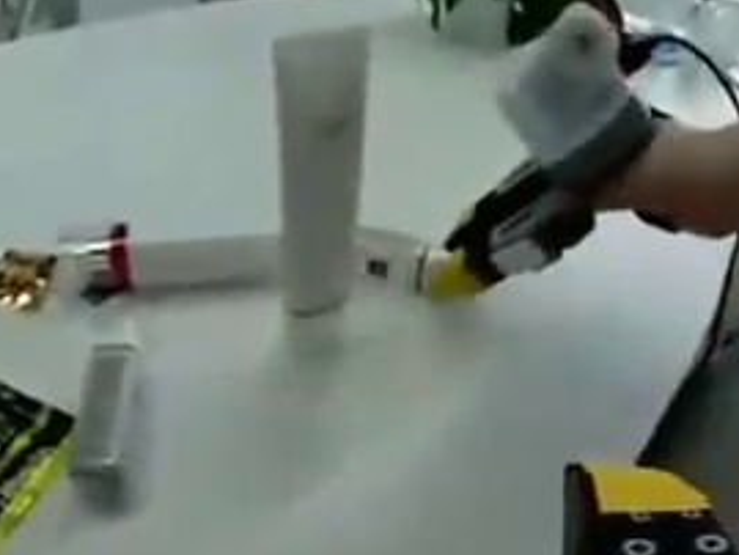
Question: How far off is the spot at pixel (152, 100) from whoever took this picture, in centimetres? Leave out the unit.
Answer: 67.4

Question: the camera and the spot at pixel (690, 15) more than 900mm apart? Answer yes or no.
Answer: yes

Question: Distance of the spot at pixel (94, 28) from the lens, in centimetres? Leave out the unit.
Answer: 100.1

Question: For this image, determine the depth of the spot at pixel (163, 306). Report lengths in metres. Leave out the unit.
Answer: 0.372

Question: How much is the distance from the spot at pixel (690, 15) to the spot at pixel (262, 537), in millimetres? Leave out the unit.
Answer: 1569

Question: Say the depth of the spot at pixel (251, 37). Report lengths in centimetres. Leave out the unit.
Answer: 96.7

